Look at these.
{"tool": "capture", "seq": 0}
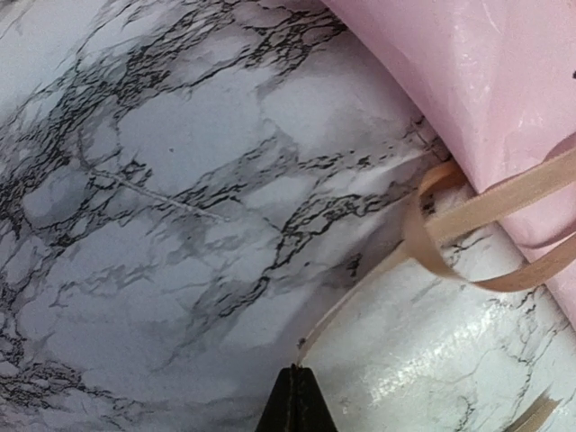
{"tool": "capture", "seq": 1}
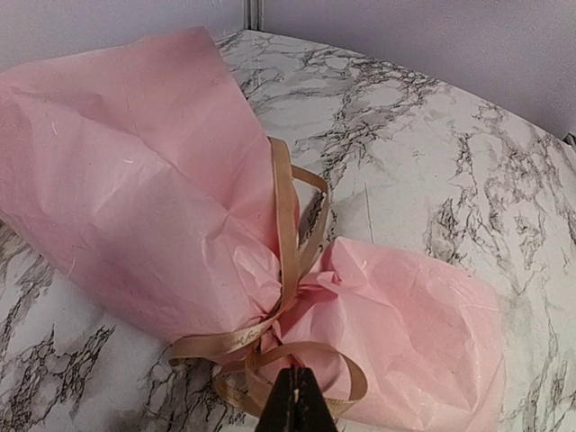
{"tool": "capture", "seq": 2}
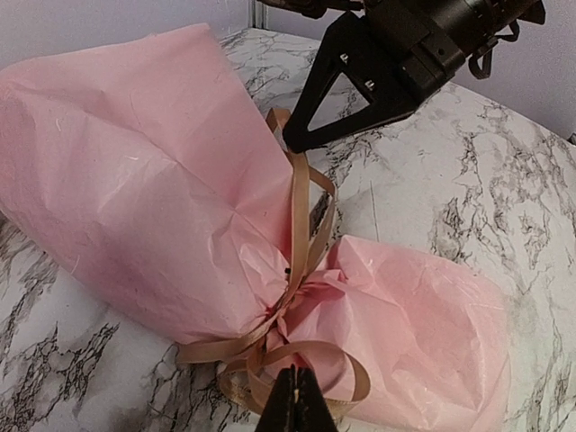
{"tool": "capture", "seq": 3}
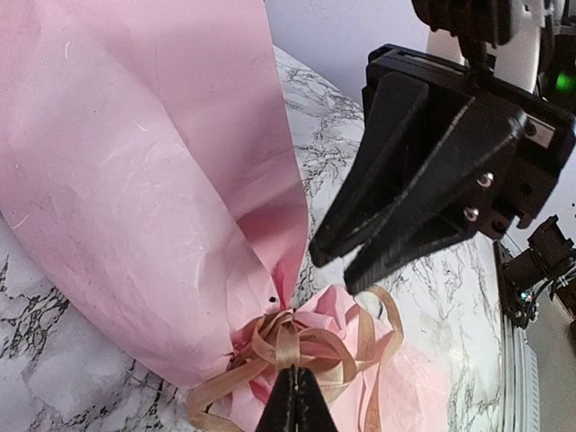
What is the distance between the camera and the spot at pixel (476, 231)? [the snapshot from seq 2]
Looks like 23.9 cm.
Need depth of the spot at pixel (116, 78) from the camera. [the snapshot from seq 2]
The spot at pixel (116, 78) sits about 17.3 cm away.
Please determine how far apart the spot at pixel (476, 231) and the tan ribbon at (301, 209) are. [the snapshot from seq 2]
Somewhere around 16.9 cm.
